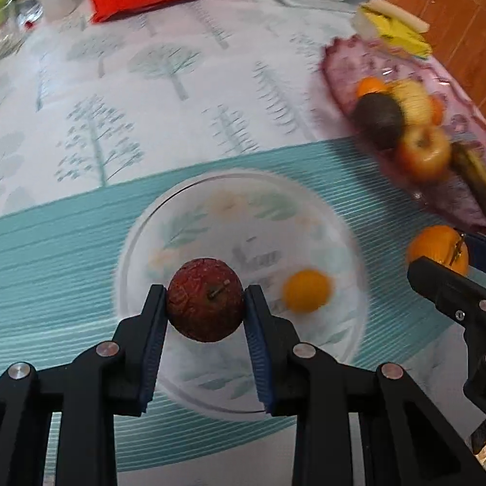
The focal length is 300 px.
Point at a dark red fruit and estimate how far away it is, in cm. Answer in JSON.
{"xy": [206, 305], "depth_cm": 10.0}
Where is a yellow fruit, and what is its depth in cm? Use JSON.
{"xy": [308, 289], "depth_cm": 19.2}
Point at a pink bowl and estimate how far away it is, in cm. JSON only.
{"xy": [353, 59], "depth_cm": 28.4}
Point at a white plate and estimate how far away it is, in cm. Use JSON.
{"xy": [270, 229], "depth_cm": 23.8}
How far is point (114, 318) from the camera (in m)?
0.202
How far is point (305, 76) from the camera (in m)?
0.333
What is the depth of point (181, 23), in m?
0.380
